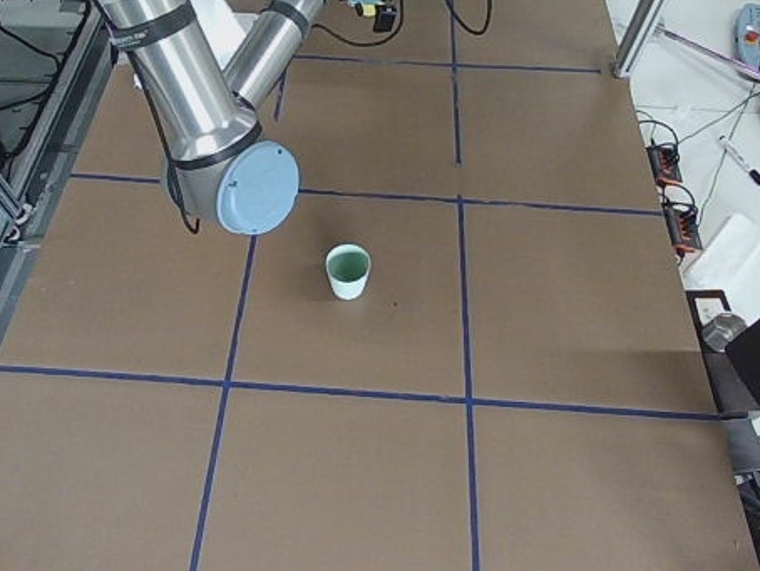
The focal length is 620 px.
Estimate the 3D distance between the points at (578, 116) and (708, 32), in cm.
64.9
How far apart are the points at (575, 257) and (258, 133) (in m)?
0.706
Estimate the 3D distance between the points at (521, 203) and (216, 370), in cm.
66.5
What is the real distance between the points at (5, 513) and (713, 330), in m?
1.187
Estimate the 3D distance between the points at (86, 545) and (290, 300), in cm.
47.7
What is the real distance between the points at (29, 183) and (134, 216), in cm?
121.7
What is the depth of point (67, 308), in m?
1.103
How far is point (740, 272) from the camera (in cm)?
125.6
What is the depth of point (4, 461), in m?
0.955
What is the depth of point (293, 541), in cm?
89.1
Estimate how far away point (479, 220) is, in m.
1.215
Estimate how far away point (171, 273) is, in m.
1.141
